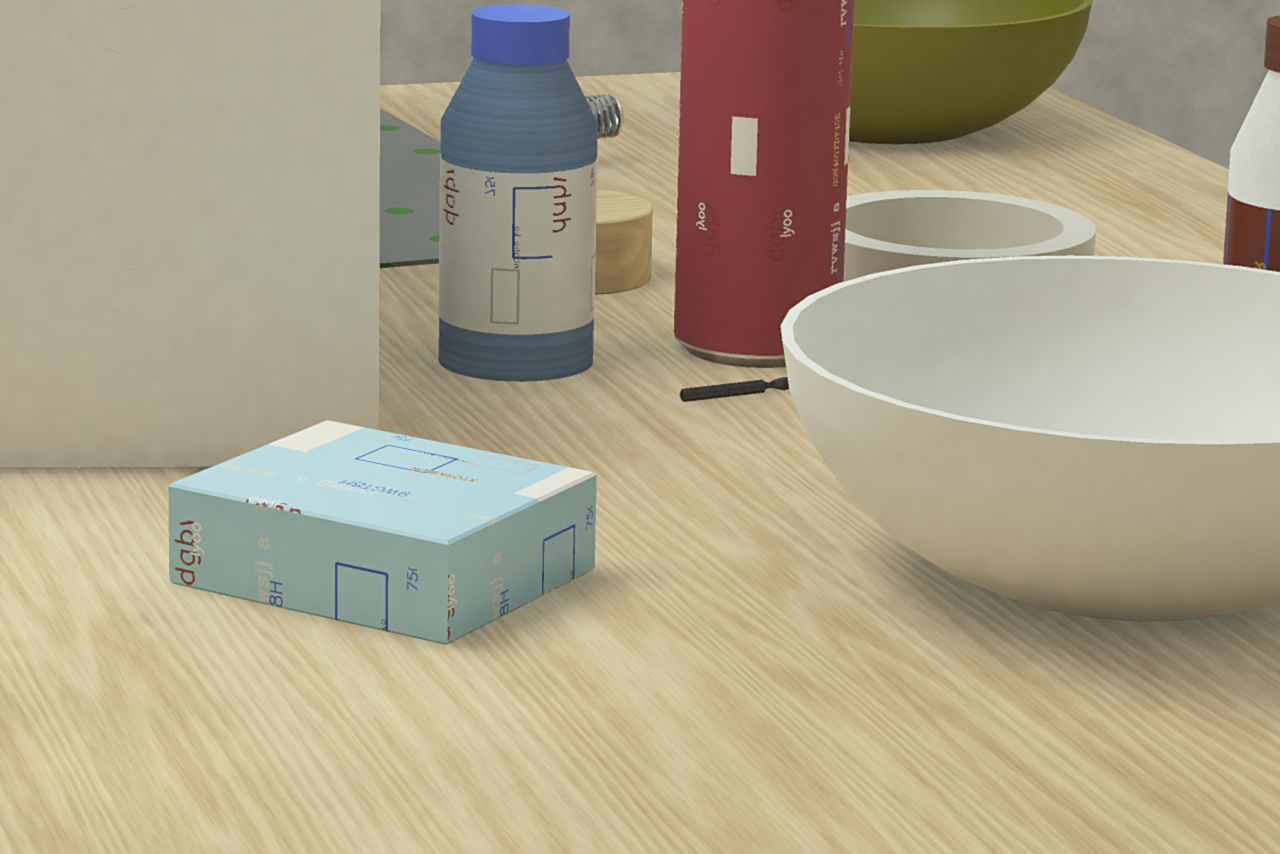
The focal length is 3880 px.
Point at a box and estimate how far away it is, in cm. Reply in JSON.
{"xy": [383, 530], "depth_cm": 95.7}
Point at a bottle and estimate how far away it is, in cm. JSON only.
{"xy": [518, 204], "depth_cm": 117.1}
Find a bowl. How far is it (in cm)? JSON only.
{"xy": [1061, 375], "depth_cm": 108.9}
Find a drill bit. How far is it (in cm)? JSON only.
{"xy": [732, 389], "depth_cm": 117.4}
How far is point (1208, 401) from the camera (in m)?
1.083
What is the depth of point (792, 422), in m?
1.151
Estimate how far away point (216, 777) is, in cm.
86.8
